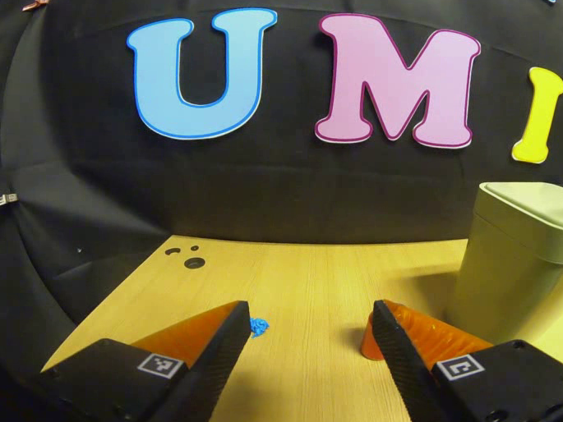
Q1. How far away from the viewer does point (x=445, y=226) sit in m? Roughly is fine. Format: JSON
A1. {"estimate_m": 0.59}

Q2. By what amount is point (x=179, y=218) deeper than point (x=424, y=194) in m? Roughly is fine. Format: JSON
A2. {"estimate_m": 0.12}

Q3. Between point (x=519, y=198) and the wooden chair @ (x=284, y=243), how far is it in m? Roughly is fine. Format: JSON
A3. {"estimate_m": null}

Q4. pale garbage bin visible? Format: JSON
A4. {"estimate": true}

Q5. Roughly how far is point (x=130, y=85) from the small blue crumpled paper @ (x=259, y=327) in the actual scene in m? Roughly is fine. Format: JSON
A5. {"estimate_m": 0.63}

